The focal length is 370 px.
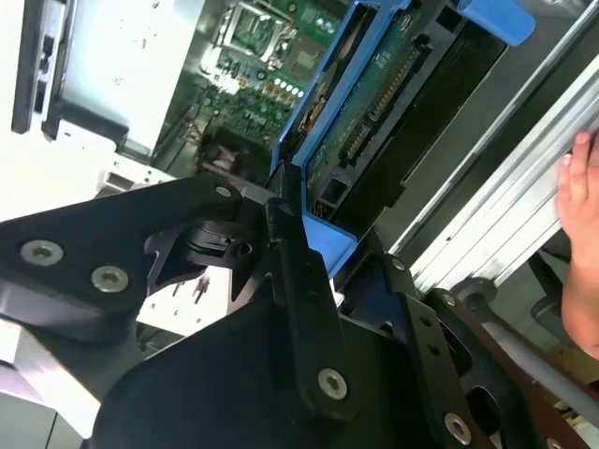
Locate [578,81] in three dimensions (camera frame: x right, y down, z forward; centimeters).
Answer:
(33.7, -16.8, 43.9)

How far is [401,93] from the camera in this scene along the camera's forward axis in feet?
0.35

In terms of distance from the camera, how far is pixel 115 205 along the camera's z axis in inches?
3.39

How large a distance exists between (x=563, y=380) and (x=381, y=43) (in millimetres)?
630

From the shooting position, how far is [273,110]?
0.44 m

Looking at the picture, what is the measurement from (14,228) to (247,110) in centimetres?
39.0

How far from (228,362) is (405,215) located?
1.054ft

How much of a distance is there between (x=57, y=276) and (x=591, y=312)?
764 mm

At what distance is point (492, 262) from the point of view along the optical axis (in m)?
0.59

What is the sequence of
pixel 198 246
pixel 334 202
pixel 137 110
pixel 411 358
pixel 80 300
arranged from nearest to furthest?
1. pixel 80 300
2. pixel 411 358
3. pixel 198 246
4. pixel 334 202
5. pixel 137 110

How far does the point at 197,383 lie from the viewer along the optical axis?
0.208 feet

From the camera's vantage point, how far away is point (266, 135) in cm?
45.2

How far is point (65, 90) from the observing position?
283mm

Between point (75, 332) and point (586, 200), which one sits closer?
point (75, 332)

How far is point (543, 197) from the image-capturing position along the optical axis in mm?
525

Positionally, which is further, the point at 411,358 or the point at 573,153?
the point at 573,153

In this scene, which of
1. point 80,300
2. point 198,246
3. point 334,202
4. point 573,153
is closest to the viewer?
point 80,300

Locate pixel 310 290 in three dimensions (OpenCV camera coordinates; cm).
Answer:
(0.3, 1.6, 8.5)

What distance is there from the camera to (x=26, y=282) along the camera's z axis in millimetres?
61

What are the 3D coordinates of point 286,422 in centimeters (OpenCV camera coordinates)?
(-0.2, 3.5, 6.4)

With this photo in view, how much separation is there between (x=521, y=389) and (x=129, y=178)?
0.30 metres

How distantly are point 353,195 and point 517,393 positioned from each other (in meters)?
0.07

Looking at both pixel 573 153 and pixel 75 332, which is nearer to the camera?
pixel 75 332
